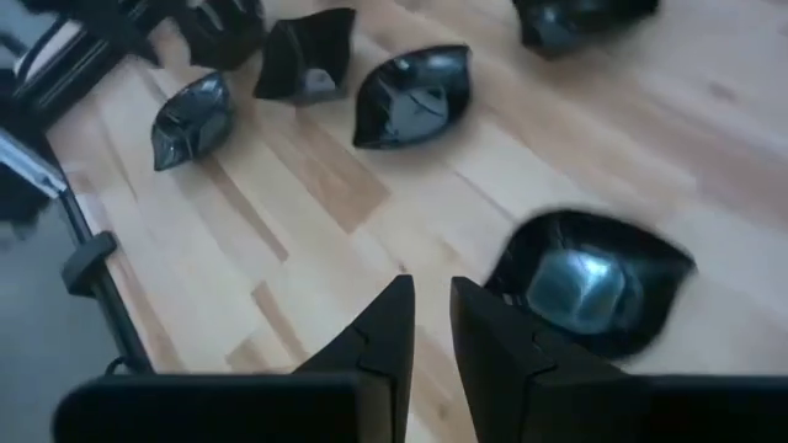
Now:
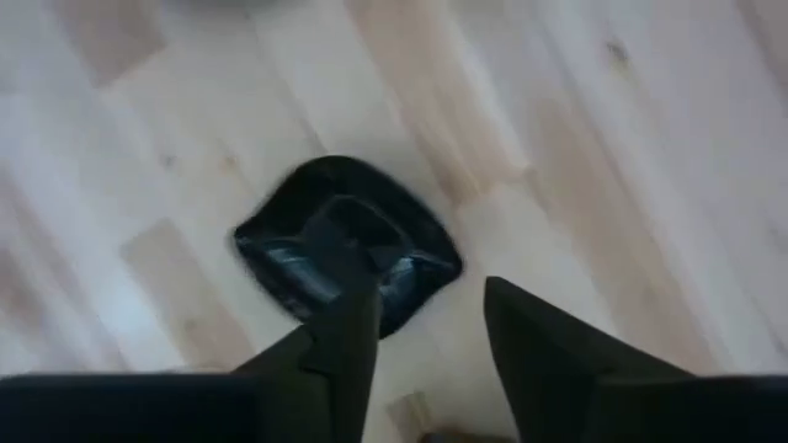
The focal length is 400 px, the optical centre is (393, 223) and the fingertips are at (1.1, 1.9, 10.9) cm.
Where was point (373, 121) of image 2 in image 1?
[556, 191]
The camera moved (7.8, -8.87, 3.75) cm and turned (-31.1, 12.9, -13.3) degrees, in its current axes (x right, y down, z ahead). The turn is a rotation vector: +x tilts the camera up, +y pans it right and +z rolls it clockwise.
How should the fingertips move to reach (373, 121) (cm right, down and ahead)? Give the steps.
Same point in image 1: (556, 191)
Lens distortion: small
Corrected for the turn = (556, 191) rotated by (31.1, -12.9, 13.3) degrees = (508, -13)
Shift in x = 508 - 373 = 135 px
Pixels from centre = 508 - 393 = 115 px
Depth = (focal length * move right - pixels from centre * move ahead) / shift = (400 * 7.8 - 115 * 3.75) / 135 = (3120 - 431.25) / 135 = 2688.75 / 135 = 19.9 cm
Right of the camera = (x - centre x) * depth / focal length = (373 - 393) * 19.9 / 400 = -1.0 cm
Down from the camera = (y - centre y) * depth / focal length = (121 - 223) * 19.9 / 400 = -5.1 cm
Offset = (right, down, depth) - fingertips = (-1.0, -5.1, 19.9) - (1.1, 1.9, 10.9) = (-2.1, -7.0, 9.0) cm
Would the fingertips close on that exact spot? no
